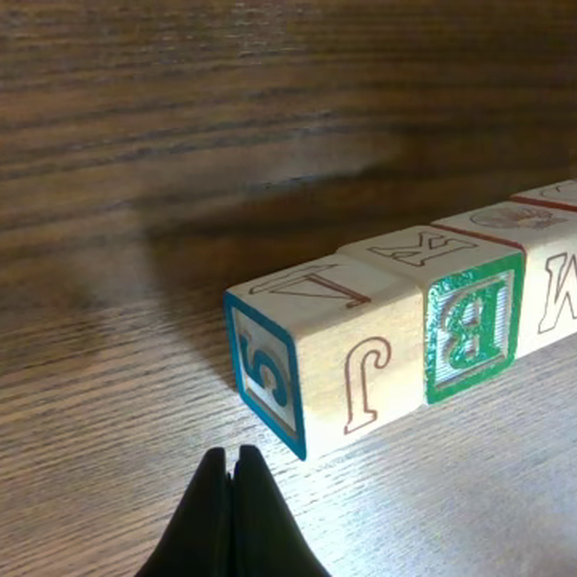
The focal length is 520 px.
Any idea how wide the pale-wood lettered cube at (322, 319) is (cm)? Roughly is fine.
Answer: Roughly 4 cm
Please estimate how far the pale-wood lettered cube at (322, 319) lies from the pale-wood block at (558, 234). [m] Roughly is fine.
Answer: Roughly 0.07 m
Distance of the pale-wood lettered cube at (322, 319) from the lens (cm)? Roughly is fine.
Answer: Roughly 10 cm
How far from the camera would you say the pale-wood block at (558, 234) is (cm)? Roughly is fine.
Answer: Roughly 12 cm
